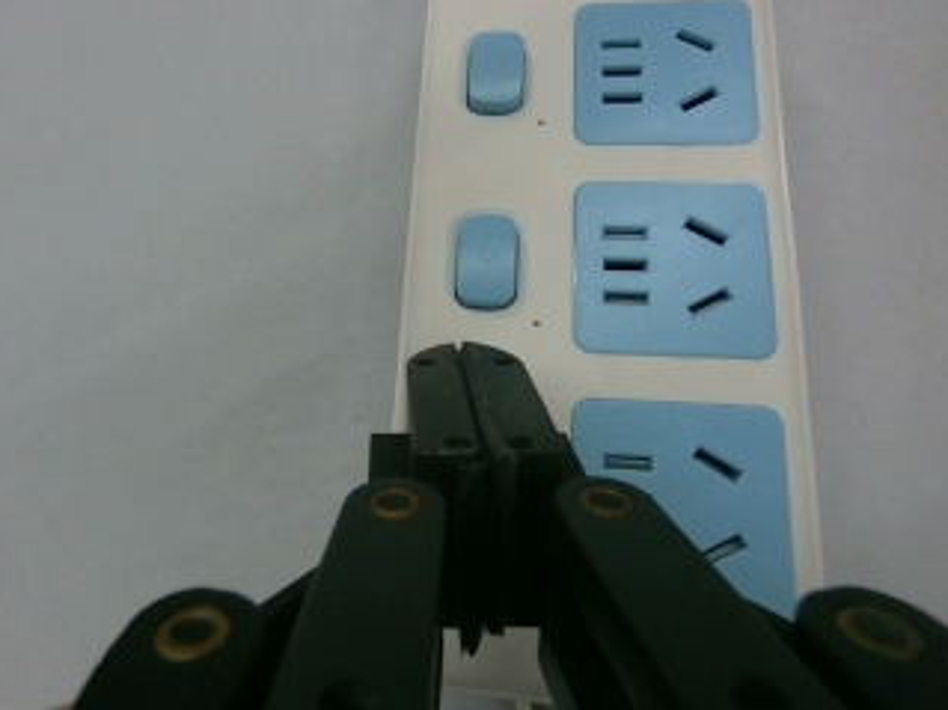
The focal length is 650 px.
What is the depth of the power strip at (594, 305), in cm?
11.4
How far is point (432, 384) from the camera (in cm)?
8.8
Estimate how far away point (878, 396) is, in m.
0.133
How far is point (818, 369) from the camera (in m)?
0.136
